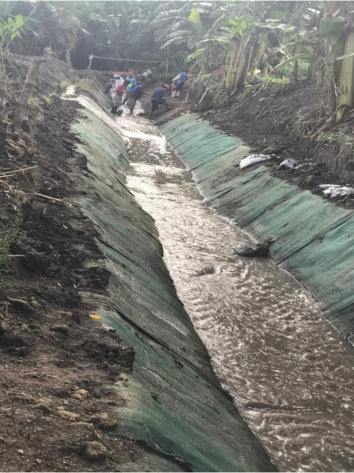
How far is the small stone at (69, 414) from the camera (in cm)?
243.8
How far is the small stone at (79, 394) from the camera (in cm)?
265.2
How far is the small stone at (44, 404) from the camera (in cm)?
244.1
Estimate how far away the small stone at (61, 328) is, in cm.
333.4
